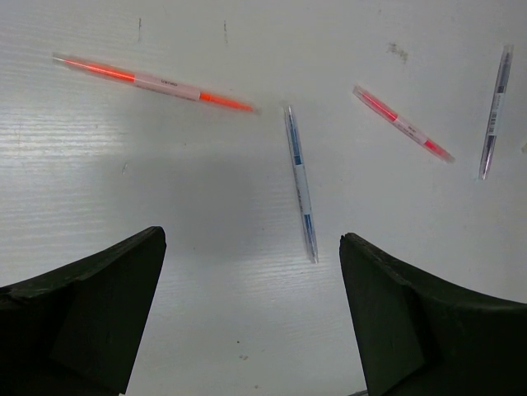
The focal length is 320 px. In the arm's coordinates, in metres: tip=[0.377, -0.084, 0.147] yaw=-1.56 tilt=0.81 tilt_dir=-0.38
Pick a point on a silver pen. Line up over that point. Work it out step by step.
Silver pen: at (500, 88)
Where the gripper would land: (198, 198)
Gap right in the picture ≈ 0.351 m
Gap up in the picture ≈ 0.115 m
Picture right, in the arm's axes = (cos(yaw), sin(yaw)) = (cos(-1.56), sin(-1.56)) = (0.011, -1.000)
Picture up, in the arm's axes = (-sin(yaw), cos(yaw)) = (1.000, 0.011)
Move = gap right · picture right + gap up · picture up = 0.351 · (0.011, -1.000) + 0.115 · (1.000, 0.011) = (0.119, -0.350) m
New position = tip + move = (0.377, -0.084) + (0.119, -0.350) = (0.496, -0.434) m
Distance to move = √(0.119² + (-0.350)²) = 0.370 m
Lined up already (within 0.02 m)? 0.370 ≥ 0.02, so no
